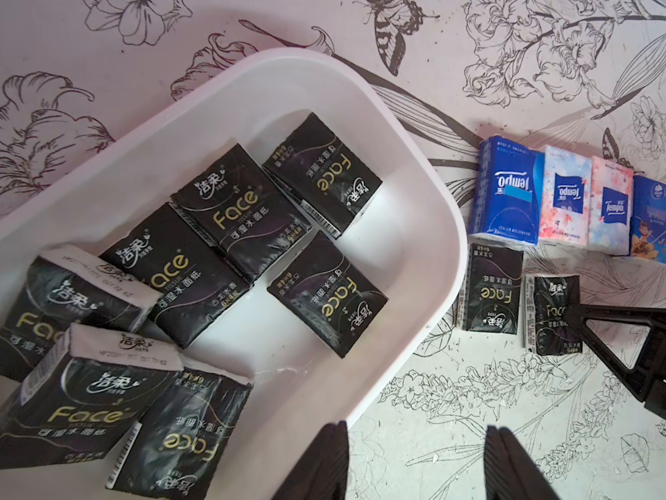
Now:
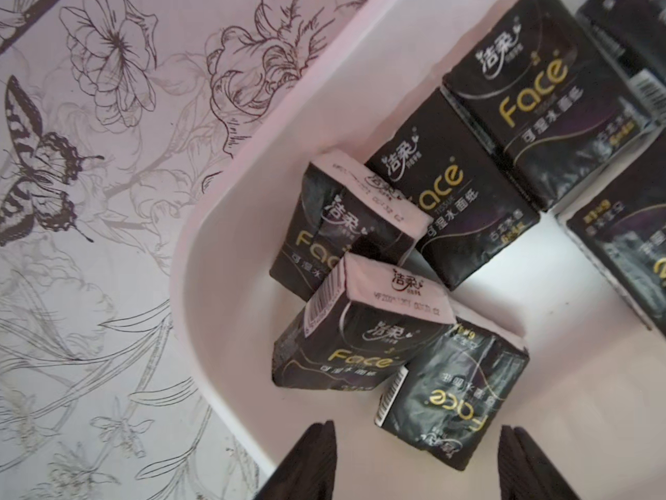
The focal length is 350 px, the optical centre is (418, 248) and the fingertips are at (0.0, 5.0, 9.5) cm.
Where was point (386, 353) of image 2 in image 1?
[115, 406]
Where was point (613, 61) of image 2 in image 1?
[286, 193]
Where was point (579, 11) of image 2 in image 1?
[262, 165]
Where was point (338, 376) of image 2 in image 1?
[60, 441]
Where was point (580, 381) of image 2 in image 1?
[296, 401]
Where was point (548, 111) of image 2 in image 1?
[246, 220]
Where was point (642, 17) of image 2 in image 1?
[298, 173]
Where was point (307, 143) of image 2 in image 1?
[38, 240]
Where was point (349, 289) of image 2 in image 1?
[73, 349]
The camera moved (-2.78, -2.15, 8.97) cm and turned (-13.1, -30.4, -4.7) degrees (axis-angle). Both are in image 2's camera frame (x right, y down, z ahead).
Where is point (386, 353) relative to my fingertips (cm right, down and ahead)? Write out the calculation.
In image 1: (115, 406)
Lens distortion: small
Without the rotation = (115, 406) rotated by (13.1, 30.4, 4.7) degrees = (356, 280)
Disparity in y = 280 - 353 = -73 px
Pixels from centre = 280 - 248 = 32 px
Depth = (focal length * move down - pixels from centre * move ahead) / disparity = (350 * (-2.15) - 32 * 8.97) / (-73) = (-752.5 - 287.04) / (-73) = -1039.54 / (-73) = 14.2 cm
Right of the camera ≈ -1.3 cm
Down from the camera ≈ 4.0 cm
From the fingertips = (right, down, depth) - fingertips = (-1.3, 4.0, 14.2) - (0.0, 5.0, 9.5) = (-1.3, -1.0, 4.7) cm
Between the fingers? no
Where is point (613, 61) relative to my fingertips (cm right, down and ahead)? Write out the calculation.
In image 1: (286, 193)
Lens distortion: small
Without the rotation = (286, 193) rotated by (13.1, 30.4, 4.7) degrees = (485, 106)
Disparity in x = 485 - 613 = -128 px
Pixels from centre = 485 - 418 = 67 px
Depth = (focal length * move right - pixels from centre * move ahead) / disparity = (350 * (-2.78) - 67 * 8.97) / (-128) = (-973 - 600.99) / (-128) = -1573.99 / (-128) = 12.3 cm
Right of the camera ≈ 6.9 cm
Down from the camera ≈ -6.2 cm
From the fingertips = (right, down, depth) - fingertips = (6.9, -6.2, 12.3) - (0.0, 5.0, 9.5) = (6.9, -11.2, 2.8) cm
Between the fingers? no
